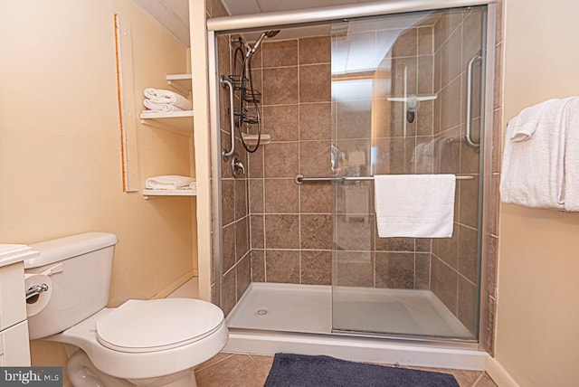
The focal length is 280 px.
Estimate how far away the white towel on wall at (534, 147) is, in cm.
89.3
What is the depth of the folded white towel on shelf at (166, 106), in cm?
164.3
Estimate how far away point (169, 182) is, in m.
1.669
